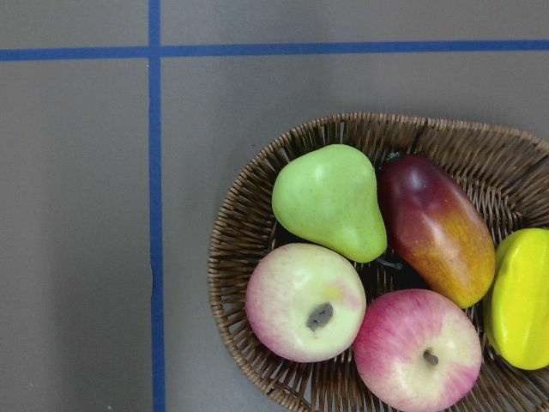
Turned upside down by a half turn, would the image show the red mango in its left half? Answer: yes
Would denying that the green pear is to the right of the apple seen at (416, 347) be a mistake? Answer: no
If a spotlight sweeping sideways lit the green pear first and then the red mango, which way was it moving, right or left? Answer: right
